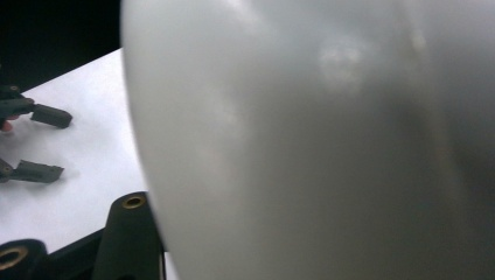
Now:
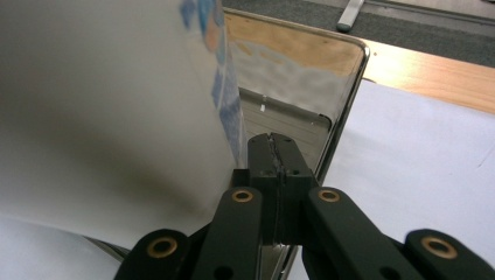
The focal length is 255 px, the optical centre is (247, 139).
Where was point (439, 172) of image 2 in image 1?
out of view
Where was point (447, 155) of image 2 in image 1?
out of view
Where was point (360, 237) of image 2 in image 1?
on the gripper
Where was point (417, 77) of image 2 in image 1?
out of view
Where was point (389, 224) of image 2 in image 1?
out of view
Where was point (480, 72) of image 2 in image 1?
out of view
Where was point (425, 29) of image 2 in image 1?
out of view
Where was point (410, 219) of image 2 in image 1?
out of view
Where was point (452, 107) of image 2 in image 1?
out of view
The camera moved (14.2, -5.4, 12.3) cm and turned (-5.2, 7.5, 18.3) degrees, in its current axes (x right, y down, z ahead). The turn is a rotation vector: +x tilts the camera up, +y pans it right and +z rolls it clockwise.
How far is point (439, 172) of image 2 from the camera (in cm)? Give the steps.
Same point in image 1: out of view, so can't triangulate
Depth by eye: about 18.1 cm
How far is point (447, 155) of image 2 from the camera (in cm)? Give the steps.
Same point in image 1: out of view, so can't triangulate
Depth by eye: about 18.7 cm
